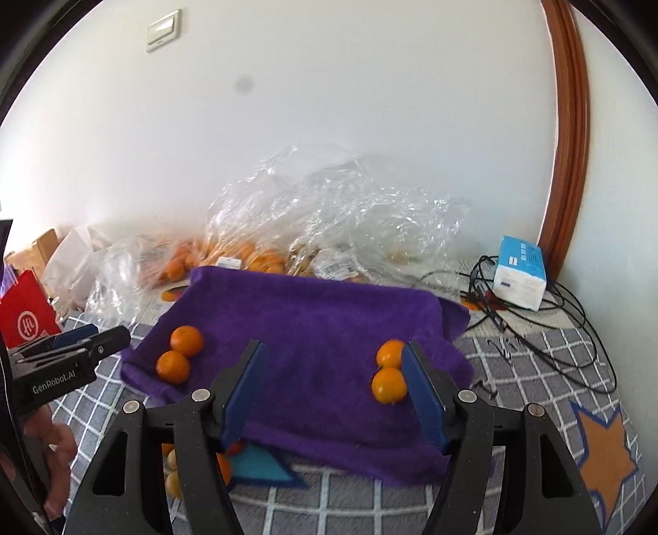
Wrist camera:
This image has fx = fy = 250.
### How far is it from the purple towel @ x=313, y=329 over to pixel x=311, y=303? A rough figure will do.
0.04 meters

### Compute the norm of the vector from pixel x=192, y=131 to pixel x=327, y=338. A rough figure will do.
0.43 meters

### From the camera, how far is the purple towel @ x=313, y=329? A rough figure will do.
0.30 meters

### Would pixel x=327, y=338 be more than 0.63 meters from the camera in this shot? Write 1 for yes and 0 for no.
0

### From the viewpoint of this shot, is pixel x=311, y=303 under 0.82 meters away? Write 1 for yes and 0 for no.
1

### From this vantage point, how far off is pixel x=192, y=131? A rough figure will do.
0.36 meters

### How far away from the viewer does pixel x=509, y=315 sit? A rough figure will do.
0.31 meters

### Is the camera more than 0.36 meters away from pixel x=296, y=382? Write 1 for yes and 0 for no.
0

